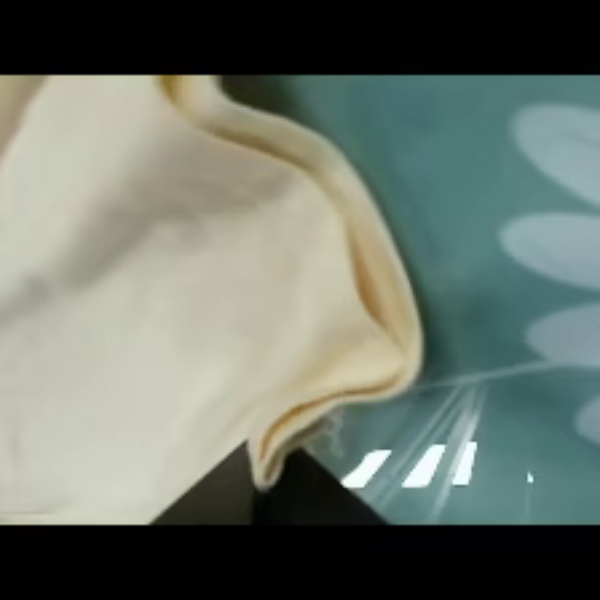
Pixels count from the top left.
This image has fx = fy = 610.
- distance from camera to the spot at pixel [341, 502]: 142 mm
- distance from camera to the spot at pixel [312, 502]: 142 mm
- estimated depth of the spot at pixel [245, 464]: 166 mm
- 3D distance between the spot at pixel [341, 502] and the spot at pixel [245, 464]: 33 mm
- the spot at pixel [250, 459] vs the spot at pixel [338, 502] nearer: the spot at pixel [338, 502]
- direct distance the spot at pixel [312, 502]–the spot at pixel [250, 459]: 33 mm
